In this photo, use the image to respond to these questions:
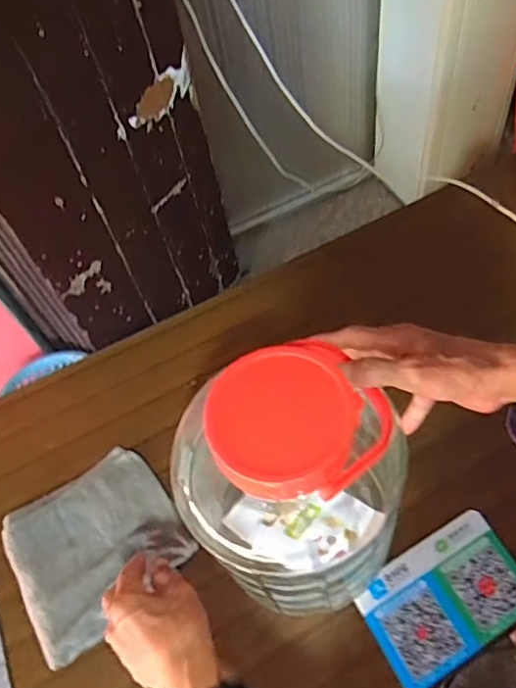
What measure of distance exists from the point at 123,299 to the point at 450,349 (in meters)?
1.077

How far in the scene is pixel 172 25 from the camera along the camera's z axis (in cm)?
113.6

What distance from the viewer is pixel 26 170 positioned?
3.393 feet

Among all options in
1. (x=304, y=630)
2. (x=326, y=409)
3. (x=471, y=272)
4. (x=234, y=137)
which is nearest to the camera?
(x=326, y=409)

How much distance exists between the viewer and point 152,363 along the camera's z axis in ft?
2.734

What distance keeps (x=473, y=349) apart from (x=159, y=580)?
34.2 centimetres

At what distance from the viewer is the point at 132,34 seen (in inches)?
41.74

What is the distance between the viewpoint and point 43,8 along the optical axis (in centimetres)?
91.4

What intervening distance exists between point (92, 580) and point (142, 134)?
34.88 inches

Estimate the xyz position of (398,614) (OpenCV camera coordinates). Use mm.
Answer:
(157, 295, 613)

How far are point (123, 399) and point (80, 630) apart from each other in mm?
288

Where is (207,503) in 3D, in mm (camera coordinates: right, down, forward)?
(-50, 168, 614)

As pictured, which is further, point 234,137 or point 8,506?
point 234,137

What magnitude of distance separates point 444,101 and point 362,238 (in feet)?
3.213

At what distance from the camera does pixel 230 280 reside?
171.4 cm

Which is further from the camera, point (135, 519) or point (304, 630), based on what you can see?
point (135, 519)

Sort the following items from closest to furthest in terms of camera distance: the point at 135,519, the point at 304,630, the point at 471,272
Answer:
the point at 304,630 < the point at 135,519 < the point at 471,272

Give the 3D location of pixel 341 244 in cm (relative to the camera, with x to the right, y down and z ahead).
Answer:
(14.6, -17.1, 93.7)

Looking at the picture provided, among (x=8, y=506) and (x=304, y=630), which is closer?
(x=304, y=630)

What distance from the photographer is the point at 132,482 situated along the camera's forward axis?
0.726 metres

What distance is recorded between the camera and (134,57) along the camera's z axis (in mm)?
1089

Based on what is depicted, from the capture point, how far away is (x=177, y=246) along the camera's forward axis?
1469 mm

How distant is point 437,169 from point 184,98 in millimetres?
993
